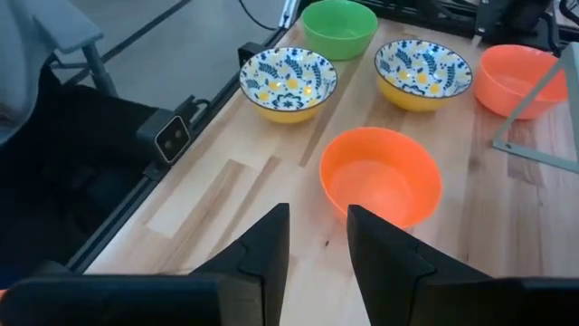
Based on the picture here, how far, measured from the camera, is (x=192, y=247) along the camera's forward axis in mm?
287

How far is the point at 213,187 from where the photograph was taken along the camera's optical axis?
326 mm

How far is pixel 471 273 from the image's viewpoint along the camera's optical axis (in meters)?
0.059

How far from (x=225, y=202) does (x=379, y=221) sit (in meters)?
0.250

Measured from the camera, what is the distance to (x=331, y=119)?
1.286 ft

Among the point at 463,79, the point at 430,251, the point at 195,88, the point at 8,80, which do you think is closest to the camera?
the point at 430,251

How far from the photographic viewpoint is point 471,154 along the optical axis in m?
0.360

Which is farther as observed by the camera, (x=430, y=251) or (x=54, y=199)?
(x=54, y=199)

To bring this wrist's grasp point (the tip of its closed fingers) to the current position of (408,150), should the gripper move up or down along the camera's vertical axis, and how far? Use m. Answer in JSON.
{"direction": "up", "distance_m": 0.034}

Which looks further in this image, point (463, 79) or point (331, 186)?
point (463, 79)

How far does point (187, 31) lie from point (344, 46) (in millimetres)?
1981

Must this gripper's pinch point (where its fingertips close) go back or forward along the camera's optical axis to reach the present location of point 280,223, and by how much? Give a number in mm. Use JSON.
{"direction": "back", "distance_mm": 23}

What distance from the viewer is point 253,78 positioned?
0.381m

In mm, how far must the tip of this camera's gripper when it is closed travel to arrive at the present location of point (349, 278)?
190

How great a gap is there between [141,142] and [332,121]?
0.757ft

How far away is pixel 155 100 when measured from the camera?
163.1 centimetres

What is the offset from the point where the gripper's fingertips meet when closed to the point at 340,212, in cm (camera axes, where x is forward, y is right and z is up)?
(15.9, 3.5, -2.5)

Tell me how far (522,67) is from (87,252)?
0.606 meters

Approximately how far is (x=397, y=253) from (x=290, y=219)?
0.242 meters

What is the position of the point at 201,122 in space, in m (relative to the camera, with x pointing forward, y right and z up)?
(0.383, -0.117, 0.055)

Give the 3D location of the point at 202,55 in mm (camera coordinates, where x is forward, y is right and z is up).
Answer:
(1892, -576, 711)

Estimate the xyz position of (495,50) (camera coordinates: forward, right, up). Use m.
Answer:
(0.415, 0.294, 0.165)

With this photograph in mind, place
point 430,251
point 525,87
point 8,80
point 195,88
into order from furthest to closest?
point 195,88 > point 8,80 > point 525,87 > point 430,251

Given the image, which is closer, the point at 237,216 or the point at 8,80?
the point at 237,216

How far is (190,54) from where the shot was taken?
74.75 inches

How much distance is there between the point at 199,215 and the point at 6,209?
20.39 inches

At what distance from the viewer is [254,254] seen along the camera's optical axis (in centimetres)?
6.7
